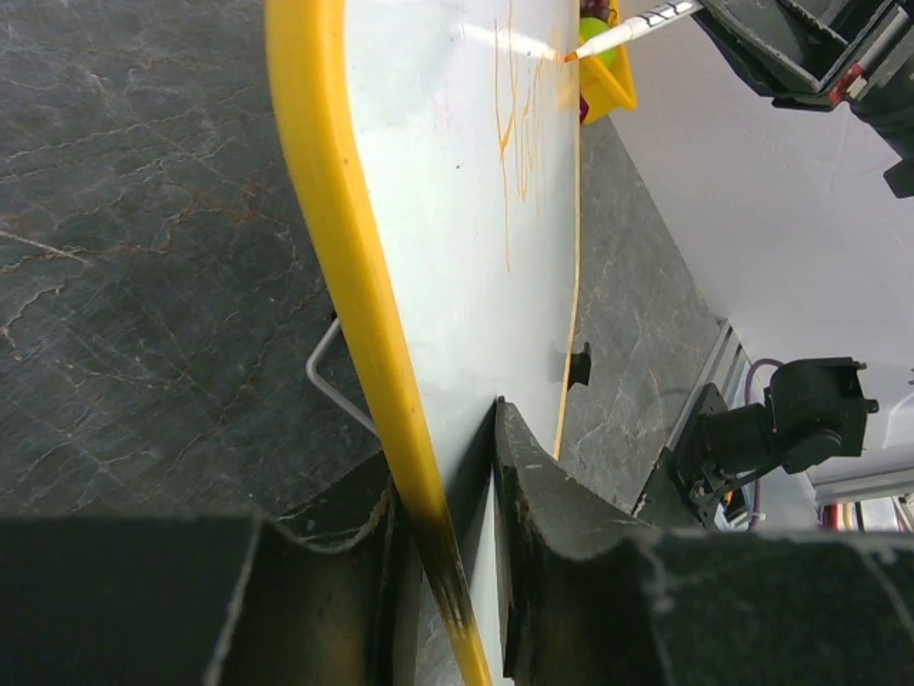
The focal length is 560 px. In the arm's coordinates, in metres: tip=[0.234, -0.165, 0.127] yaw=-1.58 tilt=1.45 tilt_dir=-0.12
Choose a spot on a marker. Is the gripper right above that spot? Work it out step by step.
Marker: at (646, 22)
Spot straight below the gripper: (457, 417)
Gap right in the image ≈ 0.079 m
Gap up in the image ≈ 0.218 m
Image right, in the arm's axes = (cos(yaw), sin(yaw)) = (cos(-1.58), sin(-1.58)) = (-0.009, -1.000)
Image up, in the arm's axes = (-sin(yaw), cos(yaw)) = (1.000, -0.009)
Move = gap right · image right + gap up · image up = 0.079 · (-0.009, -1.000) + 0.218 · (1.000, -0.009) = (0.217, -0.081) m
Target = tip + move = (0.234, -0.165) + (0.217, -0.081) = (0.451, -0.246) m
Distance to move = √(0.217² + (-0.081)²) = 0.232 m
Lined up (within 0.02 m)? 0.232 ≥ 0.02, so no
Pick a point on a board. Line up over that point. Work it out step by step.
Board: at (426, 115)
Spot straight below the gripper: (457, 417)
Gap right in the image ≈ -0.059 m
Gap up in the image ≈ 0.011 m
Image right, in the arm's axes = (cos(yaw), sin(yaw)) = (cos(-1.58), sin(-1.58)) = (-0.009, -1.000)
Image up, in the arm's axes = (-sin(yaw), cos(yaw)) = (1.000, -0.009)
Move = gap right · image right + gap up · image up = -0.059 · (-0.009, -1.000) + 0.011 · (1.000, -0.009) = (0.012, 0.059) m
Target = tip + move = (0.234, -0.165) + (0.012, 0.059) = (0.246, -0.106) m
Distance to move = √(0.012² + 0.059²) = 0.060 m
Already lined up (within 0.02 m)? 0.060 ≥ 0.02, so no
